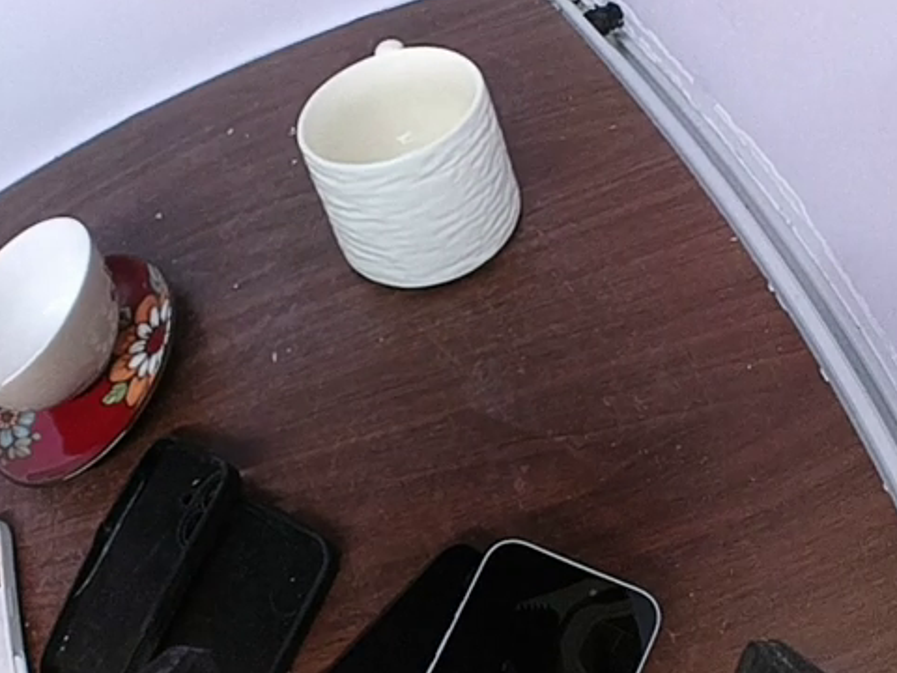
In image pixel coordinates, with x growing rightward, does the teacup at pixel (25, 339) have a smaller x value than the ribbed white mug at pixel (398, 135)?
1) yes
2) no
1
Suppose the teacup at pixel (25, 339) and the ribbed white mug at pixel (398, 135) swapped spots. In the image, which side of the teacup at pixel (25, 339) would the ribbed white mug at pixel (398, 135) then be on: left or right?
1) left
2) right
1
